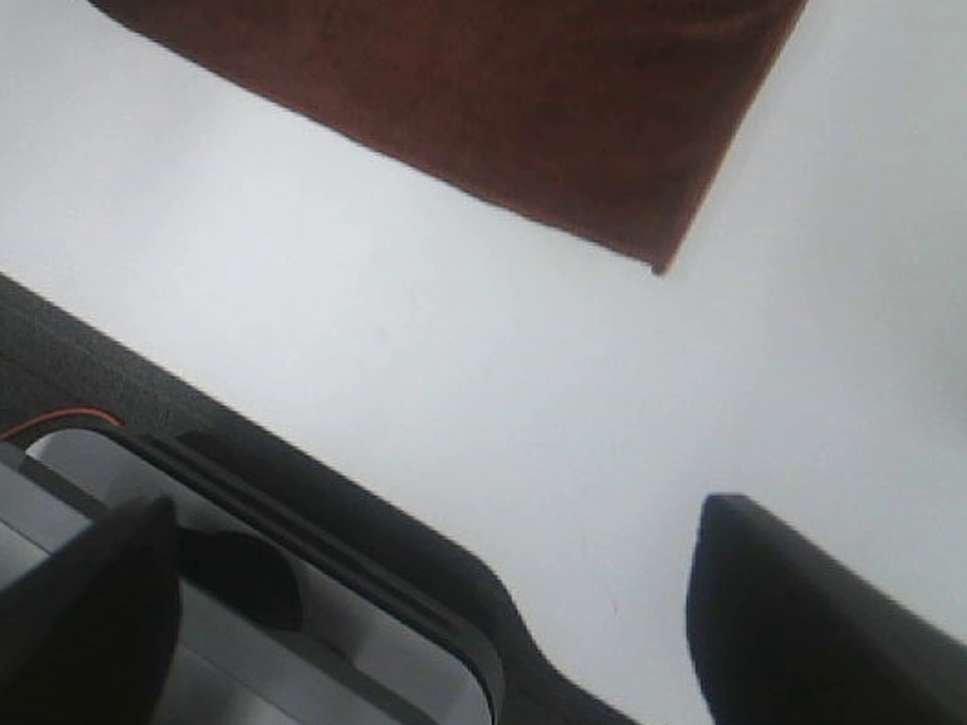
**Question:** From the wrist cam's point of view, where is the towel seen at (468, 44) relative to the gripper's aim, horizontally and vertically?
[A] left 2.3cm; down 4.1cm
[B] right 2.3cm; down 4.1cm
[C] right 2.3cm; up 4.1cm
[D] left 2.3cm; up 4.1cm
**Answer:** [C] right 2.3cm; up 4.1cm

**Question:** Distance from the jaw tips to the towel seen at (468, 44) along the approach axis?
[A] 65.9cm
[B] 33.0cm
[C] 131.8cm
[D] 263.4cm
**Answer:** [B] 33.0cm

